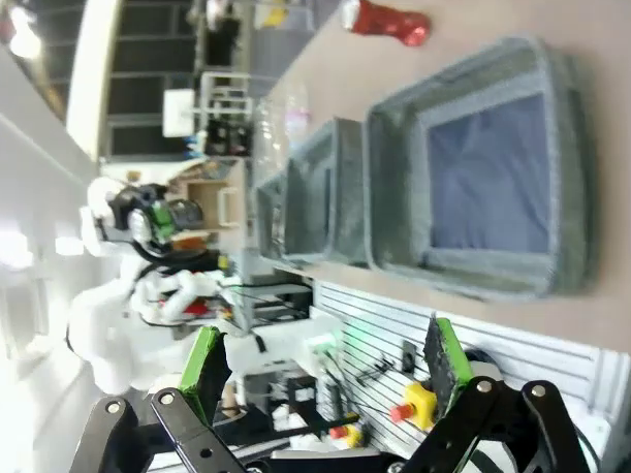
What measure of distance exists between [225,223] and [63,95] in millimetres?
3849

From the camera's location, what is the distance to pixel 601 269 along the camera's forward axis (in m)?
0.266

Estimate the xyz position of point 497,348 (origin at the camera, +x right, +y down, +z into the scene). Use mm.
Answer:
(294, 180, 543)

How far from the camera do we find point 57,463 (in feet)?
7.817

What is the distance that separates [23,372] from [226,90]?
4398 mm

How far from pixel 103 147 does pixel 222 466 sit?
5.958 m

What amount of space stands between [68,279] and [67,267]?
132mm

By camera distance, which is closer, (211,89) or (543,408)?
(543,408)

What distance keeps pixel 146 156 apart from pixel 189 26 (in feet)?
7.262

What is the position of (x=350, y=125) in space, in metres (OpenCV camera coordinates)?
(0.053, -0.168, 0.552)

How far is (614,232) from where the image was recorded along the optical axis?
25.1 cm

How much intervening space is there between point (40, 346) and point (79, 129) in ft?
10.315

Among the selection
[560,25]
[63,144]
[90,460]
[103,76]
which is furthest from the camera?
[103,76]

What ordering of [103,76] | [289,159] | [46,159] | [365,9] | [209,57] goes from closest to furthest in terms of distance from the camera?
1. [365,9]
2. [289,159]
3. [46,159]
4. [103,76]
5. [209,57]

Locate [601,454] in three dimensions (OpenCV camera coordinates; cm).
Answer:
(36.9, 27.8, 32.2)

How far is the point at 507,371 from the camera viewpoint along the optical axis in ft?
1.701

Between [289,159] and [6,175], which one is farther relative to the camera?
[6,175]

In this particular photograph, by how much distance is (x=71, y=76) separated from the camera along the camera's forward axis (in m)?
4.209

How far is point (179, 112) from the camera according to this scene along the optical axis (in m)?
5.042

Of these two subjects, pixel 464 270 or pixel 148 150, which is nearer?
pixel 464 270

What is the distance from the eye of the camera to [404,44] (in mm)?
524

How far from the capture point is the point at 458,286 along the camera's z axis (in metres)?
0.338

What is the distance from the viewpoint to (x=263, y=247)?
109.8 cm
